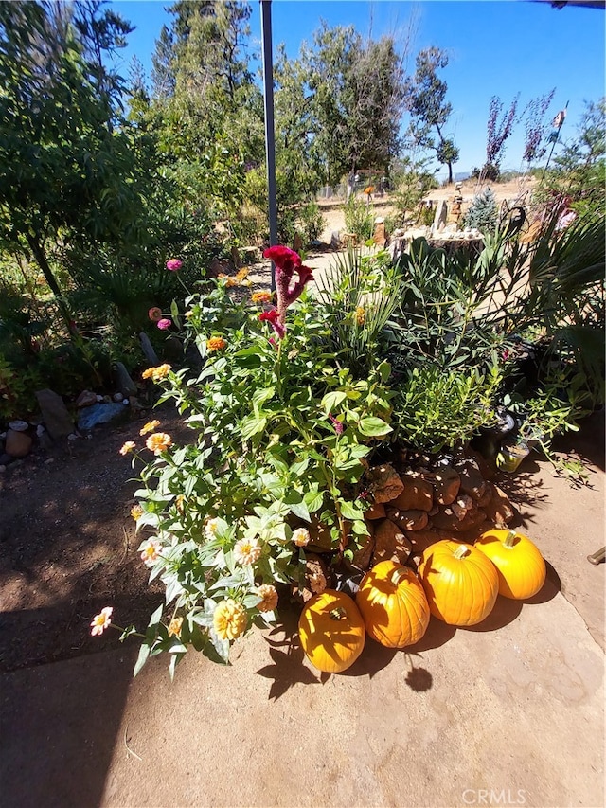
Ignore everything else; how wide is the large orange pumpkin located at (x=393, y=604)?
0.27 metres
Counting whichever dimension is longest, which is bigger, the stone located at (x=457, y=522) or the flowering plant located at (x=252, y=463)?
The flowering plant
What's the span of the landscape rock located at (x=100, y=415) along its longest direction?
0.32 metres
